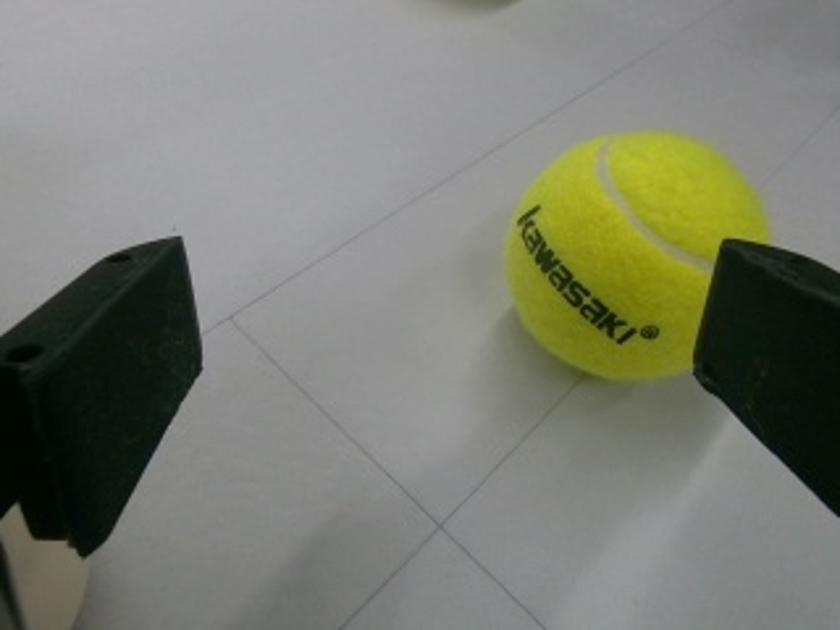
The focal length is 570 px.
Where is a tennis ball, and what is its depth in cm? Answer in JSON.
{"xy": [631, 211], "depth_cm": 12.6}
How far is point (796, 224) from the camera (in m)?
0.21
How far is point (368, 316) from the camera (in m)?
0.17
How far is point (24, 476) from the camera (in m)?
0.06
